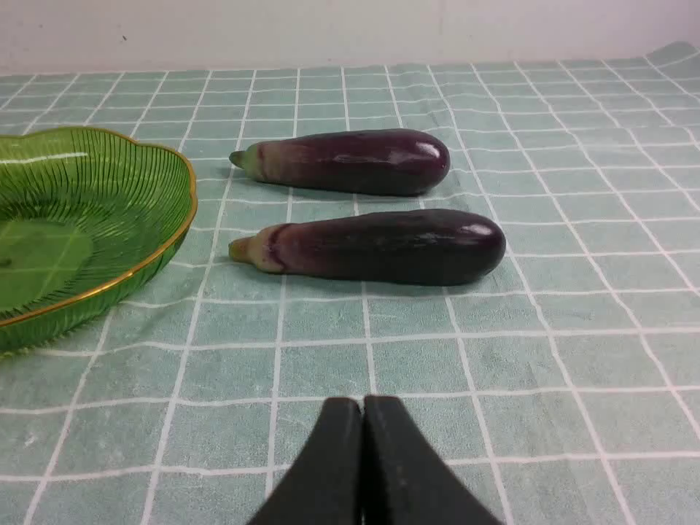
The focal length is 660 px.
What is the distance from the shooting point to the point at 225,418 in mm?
312

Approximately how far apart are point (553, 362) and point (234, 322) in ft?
0.571

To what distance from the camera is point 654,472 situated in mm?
287

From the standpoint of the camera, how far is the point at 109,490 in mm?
278

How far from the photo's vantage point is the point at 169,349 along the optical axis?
35.3 centimetres

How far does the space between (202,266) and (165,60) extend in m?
0.431

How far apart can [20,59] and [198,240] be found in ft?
1.517

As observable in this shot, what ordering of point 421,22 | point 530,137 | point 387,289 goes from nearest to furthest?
point 387,289 < point 530,137 < point 421,22

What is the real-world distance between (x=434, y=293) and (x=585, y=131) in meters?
0.299

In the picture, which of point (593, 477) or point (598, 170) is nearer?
point (593, 477)

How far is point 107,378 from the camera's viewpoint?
0.333 metres

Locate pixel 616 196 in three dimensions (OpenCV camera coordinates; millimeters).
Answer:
(199, -49, 500)

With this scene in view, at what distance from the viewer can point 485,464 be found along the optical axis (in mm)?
290

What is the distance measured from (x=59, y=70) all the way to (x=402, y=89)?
0.394 metres

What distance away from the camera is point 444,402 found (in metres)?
0.320

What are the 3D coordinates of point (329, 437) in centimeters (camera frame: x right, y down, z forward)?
(-0.3, 2.6, 9.7)

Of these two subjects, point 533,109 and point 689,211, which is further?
point 533,109

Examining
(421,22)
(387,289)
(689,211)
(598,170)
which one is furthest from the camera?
(421,22)

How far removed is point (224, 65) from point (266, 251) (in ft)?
1.435

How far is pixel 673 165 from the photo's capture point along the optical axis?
0.545m

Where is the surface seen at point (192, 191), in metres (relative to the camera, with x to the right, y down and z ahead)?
(-0.101, -0.046, 0.425)

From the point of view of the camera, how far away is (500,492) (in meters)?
0.277

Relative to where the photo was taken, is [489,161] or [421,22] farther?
[421,22]
